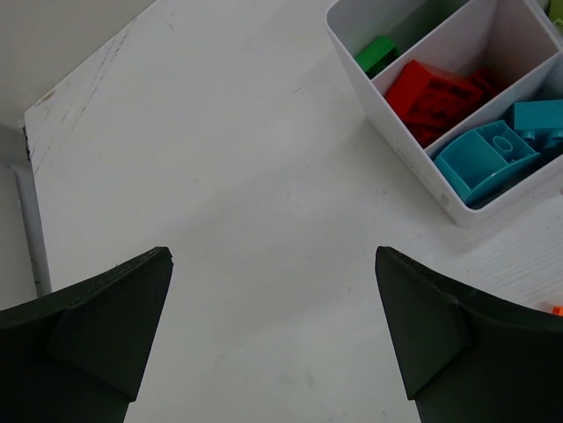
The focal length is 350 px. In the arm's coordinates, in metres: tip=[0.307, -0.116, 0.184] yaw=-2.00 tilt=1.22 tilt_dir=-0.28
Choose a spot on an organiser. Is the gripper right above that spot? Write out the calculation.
Organiser: pixel (460, 37)
Spot straight below the gripper: (351, 287)
Gap right in the image ≈ 0.100 m
Gap up in the image ≈ 0.145 m
Image right, in the arm's axes = (cos(yaw), sin(yaw)) = (cos(-2.00), sin(-2.00)) = (-0.416, -0.909)
Image up, in the arm's axes = (-sin(yaw), cos(yaw)) = (0.909, -0.416)
Move = gap right · image right + gap up · image up = 0.100 · (-0.416, -0.909) + 0.145 · (0.909, -0.416) = (0.090, -0.151) m
New position = tip + move = (0.307, -0.116) + (0.090, -0.151) = (0.397, -0.267) m
Distance to move = √(0.090² + (-0.151)²) = 0.176 m
Lined up (within 0.02 m)? 0.176 ≥ 0.02, so no
